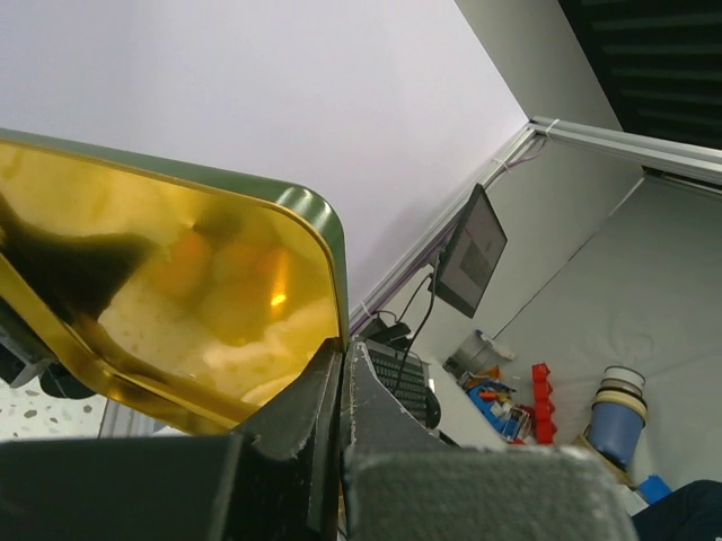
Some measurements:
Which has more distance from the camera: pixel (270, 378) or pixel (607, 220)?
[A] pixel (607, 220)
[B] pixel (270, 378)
A
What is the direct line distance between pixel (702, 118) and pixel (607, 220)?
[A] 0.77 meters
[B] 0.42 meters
A
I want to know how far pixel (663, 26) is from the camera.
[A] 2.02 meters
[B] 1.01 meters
A
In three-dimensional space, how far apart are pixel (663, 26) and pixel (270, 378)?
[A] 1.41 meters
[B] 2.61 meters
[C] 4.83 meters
B
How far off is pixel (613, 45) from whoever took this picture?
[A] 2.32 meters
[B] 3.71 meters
A
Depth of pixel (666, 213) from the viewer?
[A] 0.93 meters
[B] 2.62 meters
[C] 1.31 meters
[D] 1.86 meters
B
